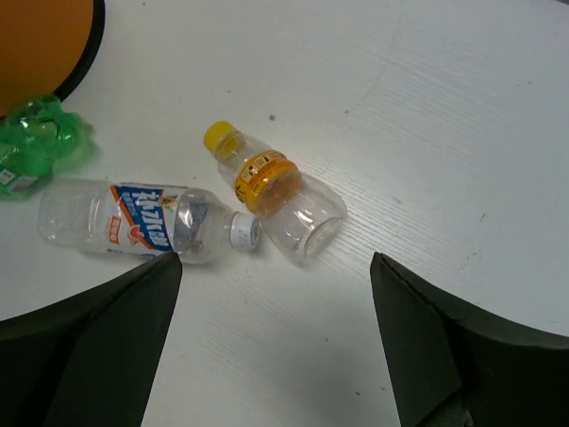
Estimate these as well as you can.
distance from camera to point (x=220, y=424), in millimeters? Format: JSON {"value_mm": 334}
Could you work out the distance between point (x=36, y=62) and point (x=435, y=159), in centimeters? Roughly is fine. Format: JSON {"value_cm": 41}
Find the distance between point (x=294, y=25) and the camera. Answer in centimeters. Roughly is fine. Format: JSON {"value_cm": 38}
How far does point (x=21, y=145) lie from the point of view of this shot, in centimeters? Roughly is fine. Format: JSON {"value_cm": 36}
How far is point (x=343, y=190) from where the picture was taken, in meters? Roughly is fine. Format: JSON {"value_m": 0.35}
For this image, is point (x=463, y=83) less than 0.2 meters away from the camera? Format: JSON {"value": false}
